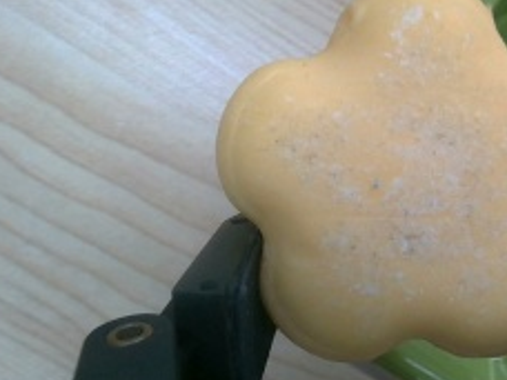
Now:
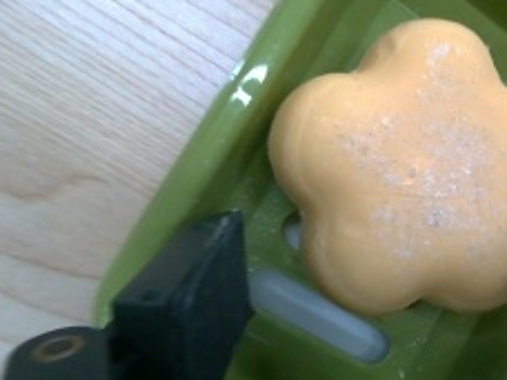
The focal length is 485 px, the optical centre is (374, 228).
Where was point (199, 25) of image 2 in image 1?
hidden
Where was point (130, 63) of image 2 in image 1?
hidden
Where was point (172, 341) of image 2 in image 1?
on the gripper
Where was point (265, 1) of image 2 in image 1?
hidden
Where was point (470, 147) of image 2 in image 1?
moved
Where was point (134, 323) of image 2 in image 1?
on the gripper
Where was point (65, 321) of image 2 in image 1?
hidden
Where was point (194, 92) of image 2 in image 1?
hidden
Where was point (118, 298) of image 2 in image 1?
on the gripper
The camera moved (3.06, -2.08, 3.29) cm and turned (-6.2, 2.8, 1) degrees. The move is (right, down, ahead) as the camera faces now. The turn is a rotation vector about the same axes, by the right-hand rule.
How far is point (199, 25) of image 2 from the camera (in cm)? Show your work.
Match in image 1: hidden, so can't triangulate
Depth ~ 12.5 cm
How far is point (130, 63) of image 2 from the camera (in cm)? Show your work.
Match in image 1: hidden, so can't triangulate
Depth ~ 12.2 cm
